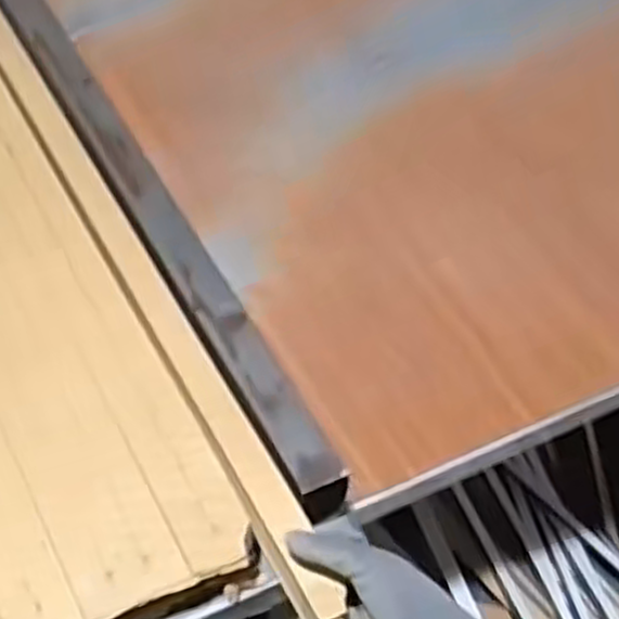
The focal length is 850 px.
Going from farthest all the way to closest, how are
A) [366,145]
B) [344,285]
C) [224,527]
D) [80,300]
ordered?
[366,145] → [344,285] → [80,300] → [224,527]

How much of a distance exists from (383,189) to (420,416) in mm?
271

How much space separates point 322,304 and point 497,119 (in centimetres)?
27.8

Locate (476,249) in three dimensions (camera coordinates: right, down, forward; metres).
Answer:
(0.156, -0.051, 0.900)

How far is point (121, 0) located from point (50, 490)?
677mm

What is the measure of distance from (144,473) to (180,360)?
107mm

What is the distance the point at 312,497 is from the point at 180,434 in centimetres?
11.4

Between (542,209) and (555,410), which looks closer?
(555,410)

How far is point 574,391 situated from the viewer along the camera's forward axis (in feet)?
2.634

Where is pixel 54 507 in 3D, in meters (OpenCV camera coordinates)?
(-0.193, 0.149, 0.614)

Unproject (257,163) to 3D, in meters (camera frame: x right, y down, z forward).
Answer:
(-0.061, -0.151, 0.959)

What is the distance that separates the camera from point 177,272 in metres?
0.750

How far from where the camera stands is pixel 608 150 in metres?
0.948

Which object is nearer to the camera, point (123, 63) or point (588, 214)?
point (588, 214)

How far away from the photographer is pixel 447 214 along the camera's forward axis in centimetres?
92.0

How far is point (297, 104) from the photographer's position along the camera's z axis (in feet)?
3.296

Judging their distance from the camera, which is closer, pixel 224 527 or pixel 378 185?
pixel 224 527

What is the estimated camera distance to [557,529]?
130.6 cm

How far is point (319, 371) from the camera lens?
803mm

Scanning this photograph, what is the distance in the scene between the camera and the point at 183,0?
1.087 meters

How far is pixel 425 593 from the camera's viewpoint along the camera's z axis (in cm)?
54.2

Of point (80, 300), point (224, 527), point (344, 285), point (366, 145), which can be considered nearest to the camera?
point (224, 527)

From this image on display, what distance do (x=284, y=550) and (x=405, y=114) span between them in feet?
1.758
